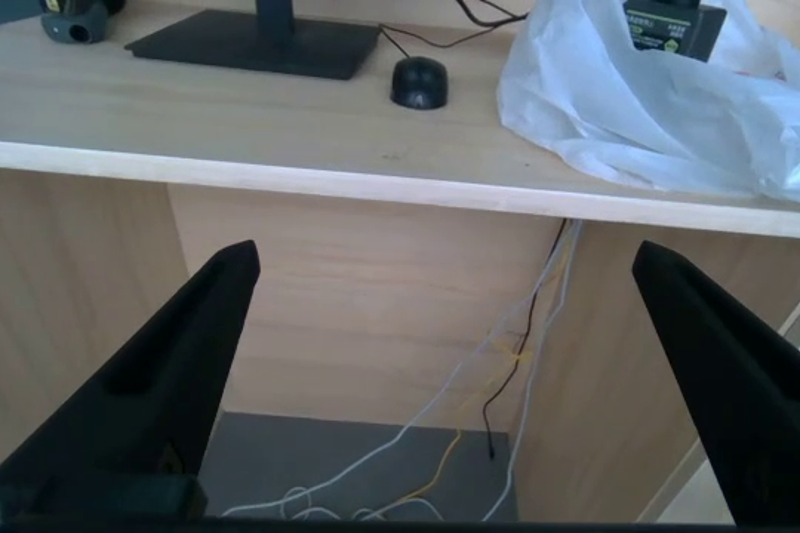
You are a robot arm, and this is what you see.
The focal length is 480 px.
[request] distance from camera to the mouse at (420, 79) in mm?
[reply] 398 mm.
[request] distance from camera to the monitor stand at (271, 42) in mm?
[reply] 496 mm.
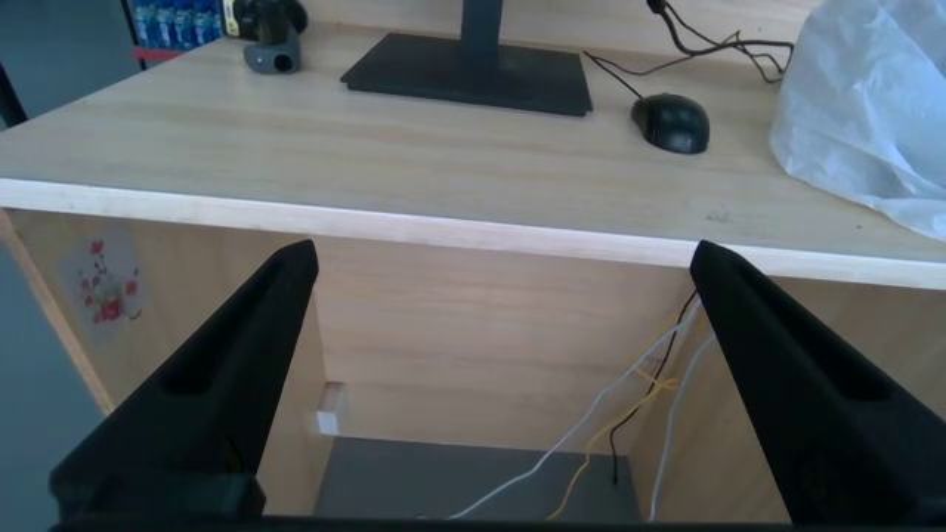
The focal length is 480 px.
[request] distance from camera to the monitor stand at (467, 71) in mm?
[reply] 455 mm.
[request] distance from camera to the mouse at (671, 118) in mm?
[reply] 368 mm.
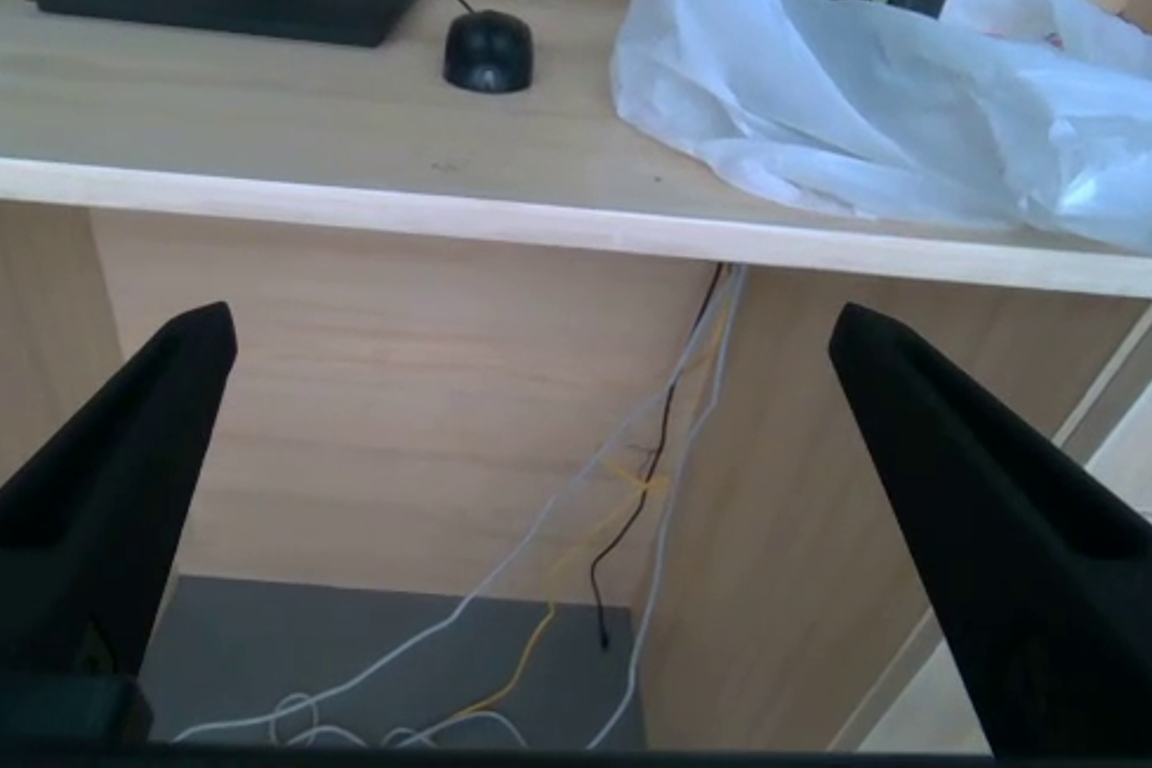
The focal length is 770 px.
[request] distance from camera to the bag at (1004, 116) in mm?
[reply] 244 mm.
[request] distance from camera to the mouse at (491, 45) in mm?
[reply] 403 mm.
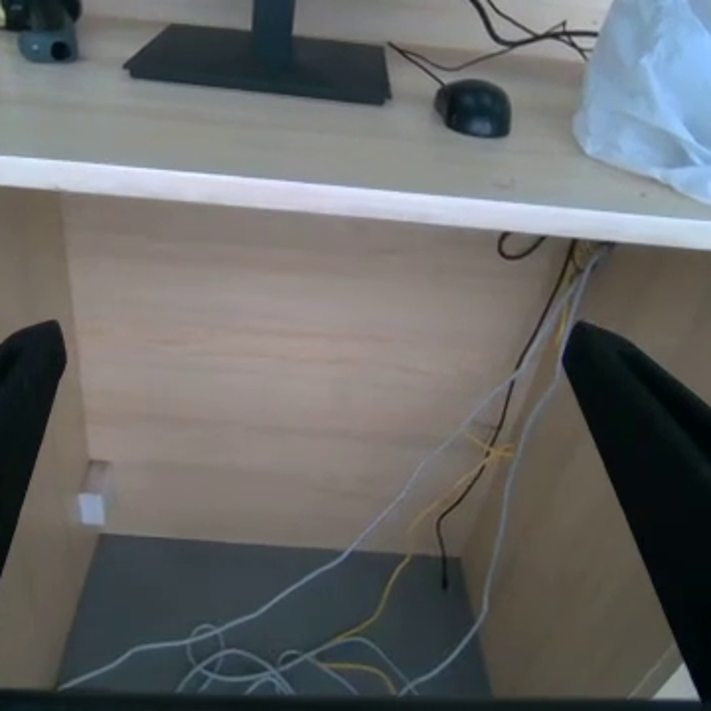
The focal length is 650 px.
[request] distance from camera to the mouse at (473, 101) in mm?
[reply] 463 mm.
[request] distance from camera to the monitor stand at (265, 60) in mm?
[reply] 559 mm.
